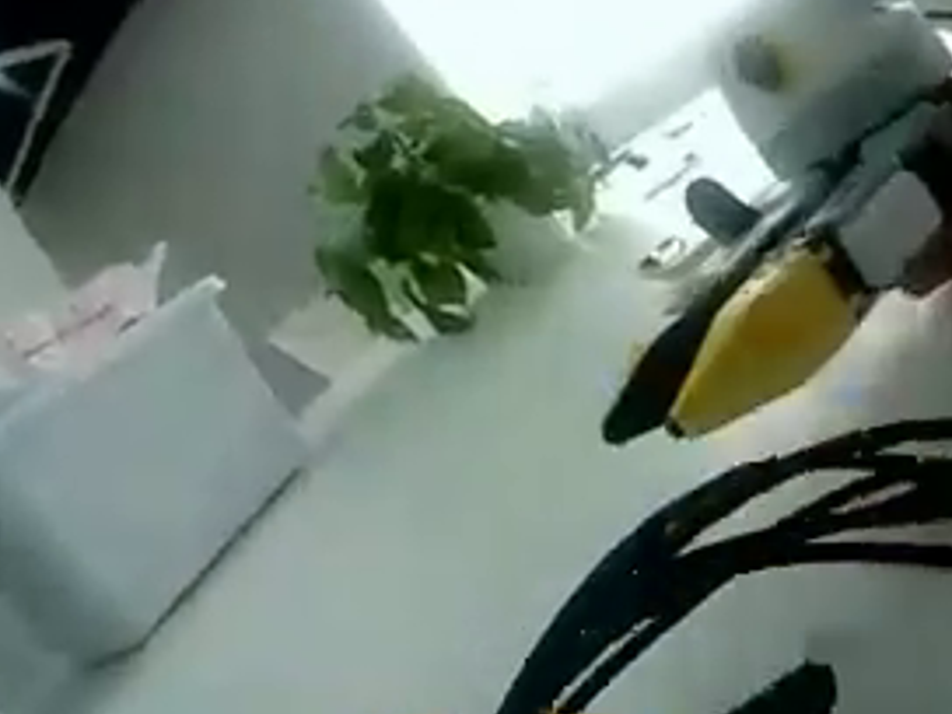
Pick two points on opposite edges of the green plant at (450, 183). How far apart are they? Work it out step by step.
Real span ≈ 33.2 cm
Edges: (331, 289), (522, 120)
Span in the image = √((522 - 331)² + (289 - 120)²) = 255 px
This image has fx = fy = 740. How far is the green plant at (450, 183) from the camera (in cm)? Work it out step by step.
Depth = focal length · real span / span in the image = 740 · 33.2 / 255 = 96.3 cm
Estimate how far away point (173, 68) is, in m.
2.880
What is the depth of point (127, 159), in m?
3.203
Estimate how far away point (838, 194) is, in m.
0.196
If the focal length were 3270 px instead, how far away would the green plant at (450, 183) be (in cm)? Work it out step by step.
Depth = focal length · real span / span in the image = 3270 · 33.2 / 255 = 425.7 cm
